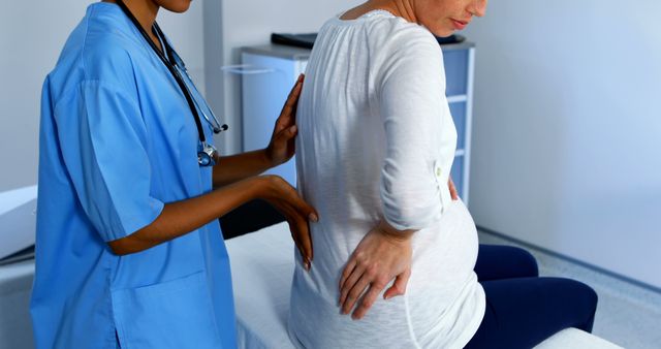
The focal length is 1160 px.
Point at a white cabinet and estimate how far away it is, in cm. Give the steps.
Pixel: (293, 61)
Opposite edges: (242, 90), (471, 110)
Size in the image = √((471 - 242)² + (110 - 90)²) = 230 px
Real size ≈ 65.0 cm
Depth = focal length · real size / size in the image = 1160 · 65.0 / 230 = 327.8 cm
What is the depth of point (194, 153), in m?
1.609
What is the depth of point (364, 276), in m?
1.598
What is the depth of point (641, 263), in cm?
314.9
